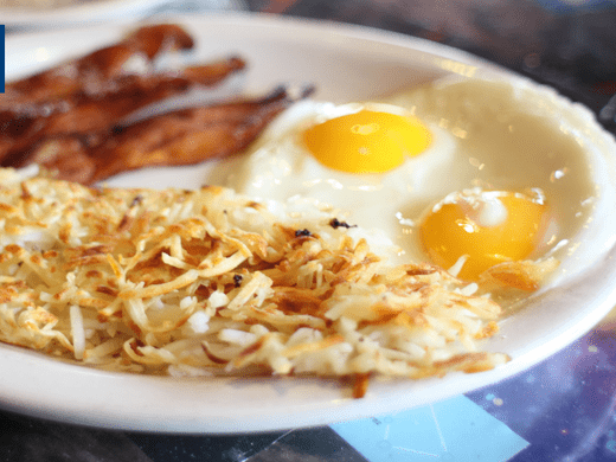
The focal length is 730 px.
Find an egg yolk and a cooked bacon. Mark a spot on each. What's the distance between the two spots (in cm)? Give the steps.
Egg yolk: at (366, 141), depth ≈ 24.6 cm
Cooked bacon: at (161, 140), depth ≈ 26.2 cm
Offset across the image ≈ 7.2 cm
Depth offset = 26.2 − 24.6 = 1.6 cm
Distance = √(offset across the image² + depth offset²) = √(7.2² + 1.6²) = 7.4 cm
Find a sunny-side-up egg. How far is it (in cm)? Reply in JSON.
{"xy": [432, 173], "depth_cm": 23.9}
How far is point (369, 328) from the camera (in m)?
0.164
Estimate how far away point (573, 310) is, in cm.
17.3
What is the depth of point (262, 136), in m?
0.265
